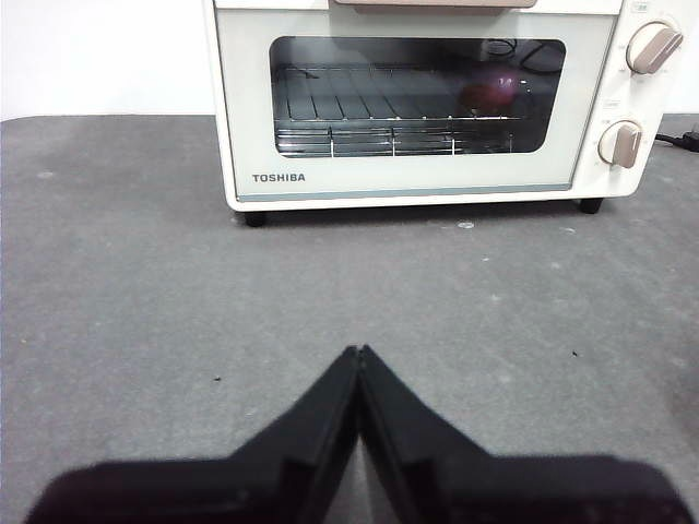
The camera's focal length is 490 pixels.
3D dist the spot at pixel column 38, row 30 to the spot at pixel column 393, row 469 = 772 mm.
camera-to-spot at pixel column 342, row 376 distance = 110 mm.
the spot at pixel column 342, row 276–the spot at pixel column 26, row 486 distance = 225 mm.
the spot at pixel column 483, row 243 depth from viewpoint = 426 mm.
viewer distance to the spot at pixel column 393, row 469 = 78 mm.
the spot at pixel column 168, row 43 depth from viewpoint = 666 mm.
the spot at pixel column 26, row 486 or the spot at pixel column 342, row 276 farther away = The spot at pixel column 342, row 276.
